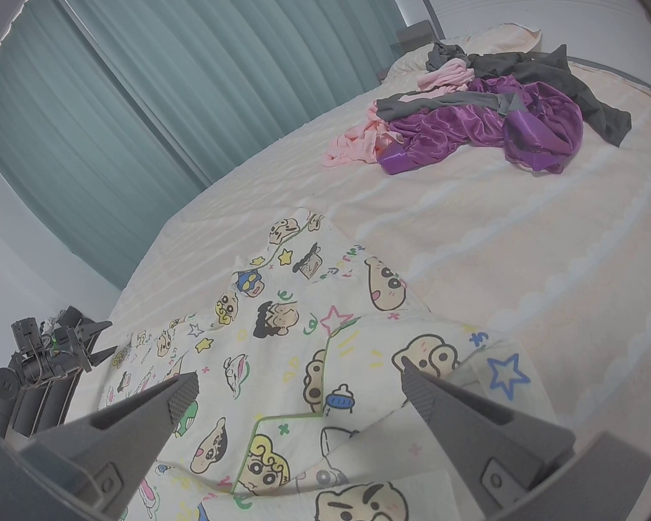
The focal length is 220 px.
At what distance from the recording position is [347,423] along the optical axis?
0.120 meters

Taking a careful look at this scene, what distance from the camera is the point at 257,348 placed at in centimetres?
18.7

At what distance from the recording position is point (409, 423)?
11.1cm

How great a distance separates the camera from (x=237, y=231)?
1.414 ft

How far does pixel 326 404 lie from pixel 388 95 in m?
0.925

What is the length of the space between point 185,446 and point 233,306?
0.523 feet

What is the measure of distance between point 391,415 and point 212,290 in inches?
12.00

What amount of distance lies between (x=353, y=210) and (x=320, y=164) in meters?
0.247

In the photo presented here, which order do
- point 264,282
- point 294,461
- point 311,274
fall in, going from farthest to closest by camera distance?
1. point 264,282
2. point 311,274
3. point 294,461

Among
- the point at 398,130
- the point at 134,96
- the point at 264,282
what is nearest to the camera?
the point at 264,282

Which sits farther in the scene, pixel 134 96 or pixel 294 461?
pixel 134 96

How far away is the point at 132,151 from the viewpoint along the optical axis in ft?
3.545

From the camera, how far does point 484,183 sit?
0.703ft

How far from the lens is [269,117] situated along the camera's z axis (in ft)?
4.029

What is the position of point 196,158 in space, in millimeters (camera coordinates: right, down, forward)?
(-851, -704, 1250)

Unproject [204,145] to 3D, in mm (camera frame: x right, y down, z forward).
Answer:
(-781, -775, 1216)

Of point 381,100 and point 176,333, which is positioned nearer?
point 176,333

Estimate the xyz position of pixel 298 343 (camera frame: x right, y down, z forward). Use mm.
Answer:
(-22, 71, 179)

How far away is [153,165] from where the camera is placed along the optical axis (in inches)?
47.18

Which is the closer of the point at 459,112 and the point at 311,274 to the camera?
the point at 311,274

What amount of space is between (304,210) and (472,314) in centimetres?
24.9

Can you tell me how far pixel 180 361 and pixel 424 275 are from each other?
0.287 meters

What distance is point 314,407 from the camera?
13.4cm
